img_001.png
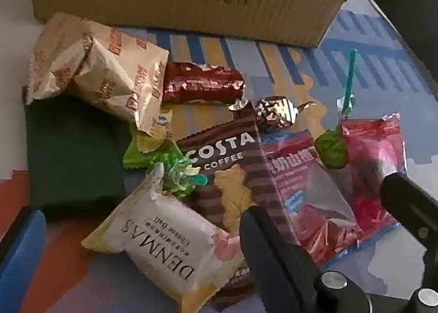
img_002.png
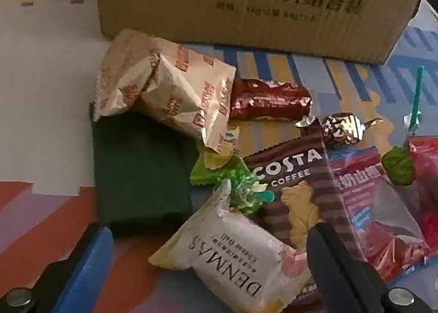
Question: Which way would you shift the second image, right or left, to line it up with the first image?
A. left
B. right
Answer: A

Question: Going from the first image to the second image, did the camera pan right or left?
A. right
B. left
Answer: B

